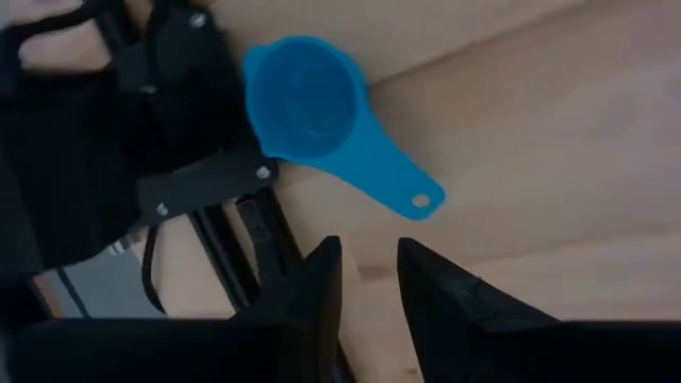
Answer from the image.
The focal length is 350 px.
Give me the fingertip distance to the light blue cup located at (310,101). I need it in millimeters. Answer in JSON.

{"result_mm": 134}

